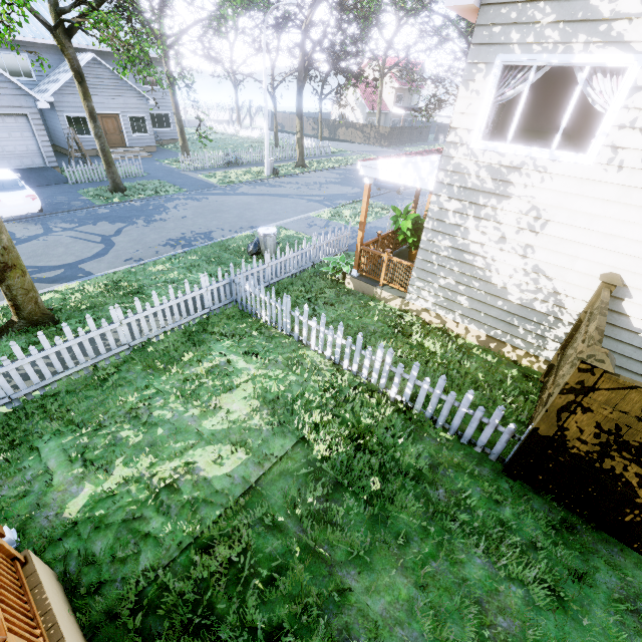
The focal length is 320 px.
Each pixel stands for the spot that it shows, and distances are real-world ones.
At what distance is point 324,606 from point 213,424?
2988 millimetres

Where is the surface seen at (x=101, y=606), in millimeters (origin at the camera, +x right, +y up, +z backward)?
(-2397, -3120, -3510)

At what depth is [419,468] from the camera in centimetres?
512

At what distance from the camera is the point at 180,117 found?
71.3 feet

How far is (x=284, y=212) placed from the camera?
16.1m

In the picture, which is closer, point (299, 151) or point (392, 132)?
point (299, 151)

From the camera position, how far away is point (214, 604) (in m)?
3.65

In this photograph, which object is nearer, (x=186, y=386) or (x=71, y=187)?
(x=186, y=386)

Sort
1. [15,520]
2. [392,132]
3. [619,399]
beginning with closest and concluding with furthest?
[619,399] < [15,520] < [392,132]

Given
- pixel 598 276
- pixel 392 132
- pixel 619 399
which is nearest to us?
pixel 619 399

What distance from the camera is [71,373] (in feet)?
20.9

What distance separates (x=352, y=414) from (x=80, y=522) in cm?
420

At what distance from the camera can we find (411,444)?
18.0 ft

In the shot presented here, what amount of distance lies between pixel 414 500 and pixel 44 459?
557cm

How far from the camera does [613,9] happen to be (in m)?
4.48

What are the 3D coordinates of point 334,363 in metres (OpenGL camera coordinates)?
(0.29, -0.92, -6.94)

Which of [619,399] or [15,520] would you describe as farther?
[15,520]

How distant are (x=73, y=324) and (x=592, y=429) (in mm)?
10093

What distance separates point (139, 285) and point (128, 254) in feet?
8.46

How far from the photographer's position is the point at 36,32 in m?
20.5

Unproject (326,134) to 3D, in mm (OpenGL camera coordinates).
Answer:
(764, 25760, -44438)

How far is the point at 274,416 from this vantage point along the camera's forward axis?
5.71m

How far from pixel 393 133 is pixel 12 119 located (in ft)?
119
